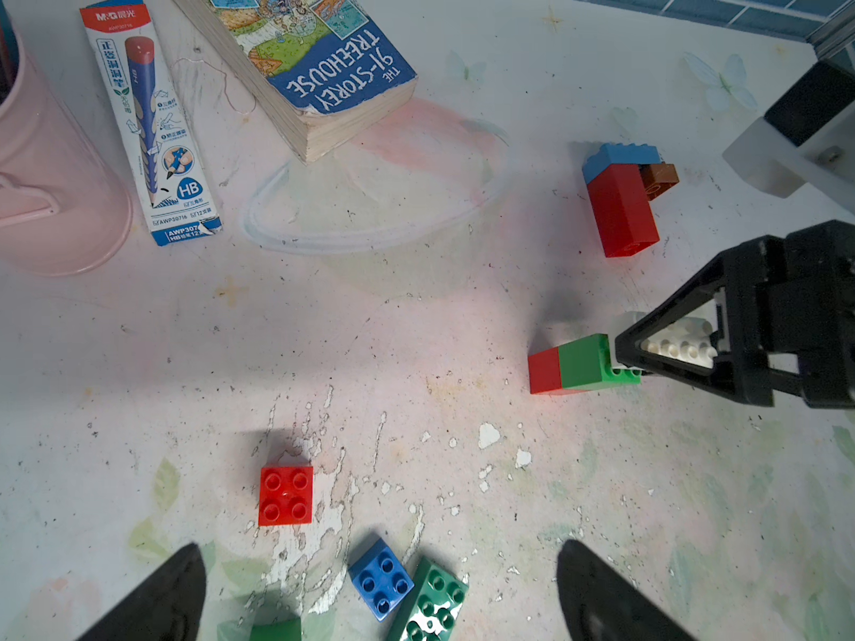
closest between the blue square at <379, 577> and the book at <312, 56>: The blue square.
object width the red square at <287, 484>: 1.2 inches.
